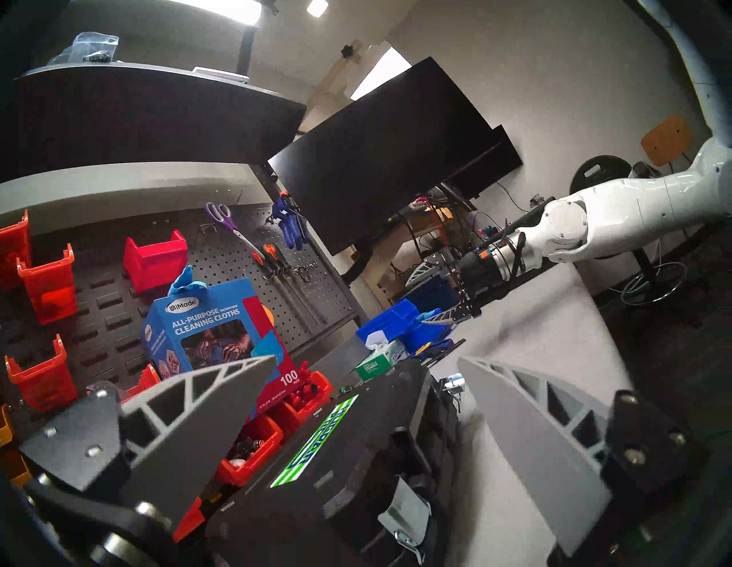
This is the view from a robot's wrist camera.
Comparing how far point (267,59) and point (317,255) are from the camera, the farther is point (267,59).
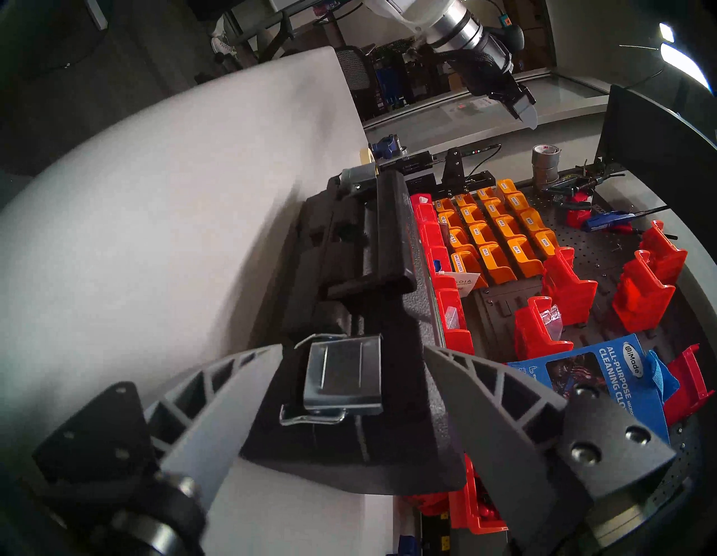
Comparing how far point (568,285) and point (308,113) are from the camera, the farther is point (568,285).
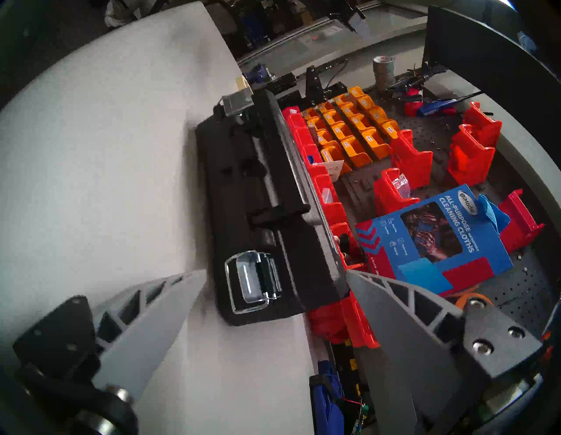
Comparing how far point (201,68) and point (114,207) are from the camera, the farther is point (201,68).
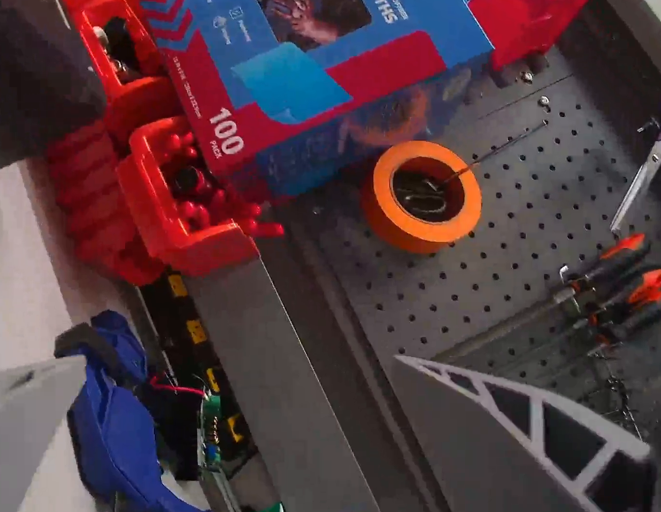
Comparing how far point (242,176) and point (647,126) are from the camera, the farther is point (647,126).
